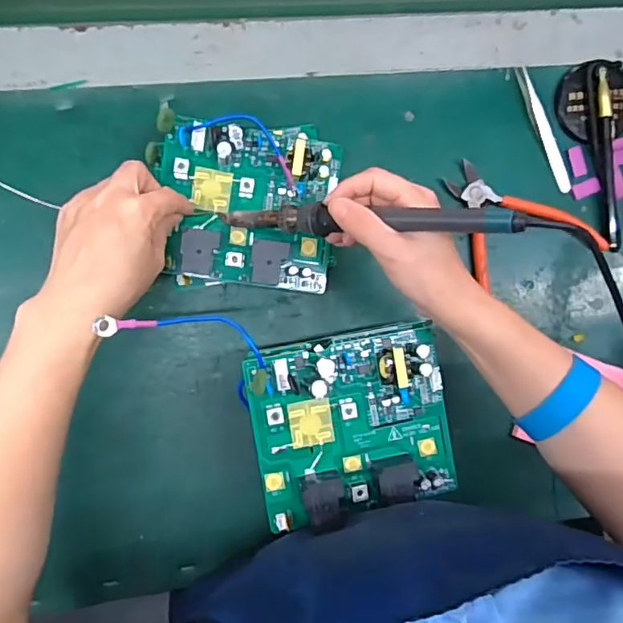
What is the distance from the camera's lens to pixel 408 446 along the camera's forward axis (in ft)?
1.21

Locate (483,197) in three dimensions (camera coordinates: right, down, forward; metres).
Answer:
(0.144, -0.095, 0.452)

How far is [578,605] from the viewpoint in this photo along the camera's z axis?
22.1 cm

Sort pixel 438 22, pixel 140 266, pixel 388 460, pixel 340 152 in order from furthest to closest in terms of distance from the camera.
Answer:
pixel 438 22, pixel 340 152, pixel 388 460, pixel 140 266

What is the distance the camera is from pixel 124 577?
16.31 inches

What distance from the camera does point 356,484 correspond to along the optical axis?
362mm

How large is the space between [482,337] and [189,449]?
242mm

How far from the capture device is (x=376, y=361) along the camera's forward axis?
365mm

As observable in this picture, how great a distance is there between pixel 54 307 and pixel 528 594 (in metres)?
0.28

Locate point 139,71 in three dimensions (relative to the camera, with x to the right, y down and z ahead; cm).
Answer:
(-13.4, -18.6, 42.0)

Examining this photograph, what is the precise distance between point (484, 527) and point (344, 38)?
38.0 cm

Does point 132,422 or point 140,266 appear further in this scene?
point 132,422

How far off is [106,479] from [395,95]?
15.05 inches

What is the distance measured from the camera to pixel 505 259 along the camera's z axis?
0.46 m

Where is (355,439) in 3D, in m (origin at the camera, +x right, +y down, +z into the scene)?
(0.029, 0.086, 0.364)

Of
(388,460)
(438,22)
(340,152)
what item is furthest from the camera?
(438,22)

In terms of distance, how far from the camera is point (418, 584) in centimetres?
21.7

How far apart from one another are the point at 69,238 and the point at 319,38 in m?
0.26

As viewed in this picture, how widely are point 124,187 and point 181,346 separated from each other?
0.463 feet

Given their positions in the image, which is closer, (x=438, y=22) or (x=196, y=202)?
(x=196, y=202)

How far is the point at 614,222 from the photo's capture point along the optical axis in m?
0.47

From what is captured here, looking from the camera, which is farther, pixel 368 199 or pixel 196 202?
pixel 196 202

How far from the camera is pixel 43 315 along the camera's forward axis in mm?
304
